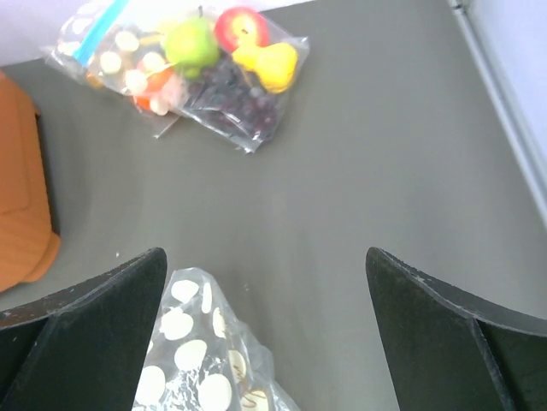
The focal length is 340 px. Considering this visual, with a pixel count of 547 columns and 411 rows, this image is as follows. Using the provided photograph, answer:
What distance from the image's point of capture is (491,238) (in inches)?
14.79

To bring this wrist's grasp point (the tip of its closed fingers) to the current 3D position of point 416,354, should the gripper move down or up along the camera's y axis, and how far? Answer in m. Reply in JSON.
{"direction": "down", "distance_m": 0.023}

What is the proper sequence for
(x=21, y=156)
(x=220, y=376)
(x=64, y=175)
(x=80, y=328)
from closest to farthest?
(x=80, y=328) < (x=220, y=376) < (x=21, y=156) < (x=64, y=175)

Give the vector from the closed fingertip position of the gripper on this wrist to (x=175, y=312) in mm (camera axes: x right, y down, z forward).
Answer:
(-94, 85, 186)

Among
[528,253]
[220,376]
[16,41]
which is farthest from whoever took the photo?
[16,41]

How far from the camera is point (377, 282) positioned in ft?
0.44

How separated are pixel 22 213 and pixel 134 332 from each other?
0.38 metres

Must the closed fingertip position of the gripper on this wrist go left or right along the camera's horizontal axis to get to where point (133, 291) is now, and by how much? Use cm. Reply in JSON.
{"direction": "left", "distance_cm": 4.3}

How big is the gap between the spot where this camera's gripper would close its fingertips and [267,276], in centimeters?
25.7

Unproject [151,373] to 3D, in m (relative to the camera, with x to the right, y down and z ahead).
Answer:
(-0.105, 0.142, 0.285)

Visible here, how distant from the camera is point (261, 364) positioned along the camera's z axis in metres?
0.33

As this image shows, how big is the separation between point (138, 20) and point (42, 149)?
0.26 m

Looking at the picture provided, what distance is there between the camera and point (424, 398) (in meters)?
0.09

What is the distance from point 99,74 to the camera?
0.44 metres

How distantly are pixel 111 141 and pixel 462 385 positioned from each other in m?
0.55

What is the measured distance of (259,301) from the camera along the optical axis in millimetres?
389

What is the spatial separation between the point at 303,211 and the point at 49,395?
0.36 m

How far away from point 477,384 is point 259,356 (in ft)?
0.98

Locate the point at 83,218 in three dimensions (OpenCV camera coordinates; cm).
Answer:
(-26.8, 1.5, 46.9)

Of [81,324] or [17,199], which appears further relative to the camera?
[17,199]

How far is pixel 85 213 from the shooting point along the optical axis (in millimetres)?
472

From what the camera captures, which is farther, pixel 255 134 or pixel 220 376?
pixel 255 134

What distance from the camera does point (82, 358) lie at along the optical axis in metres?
0.08

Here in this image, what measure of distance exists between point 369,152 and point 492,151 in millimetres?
150

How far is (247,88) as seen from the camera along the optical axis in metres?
0.44

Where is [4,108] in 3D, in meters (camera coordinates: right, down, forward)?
(-0.364, -0.135, 0.449)

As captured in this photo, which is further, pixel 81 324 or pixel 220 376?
pixel 220 376
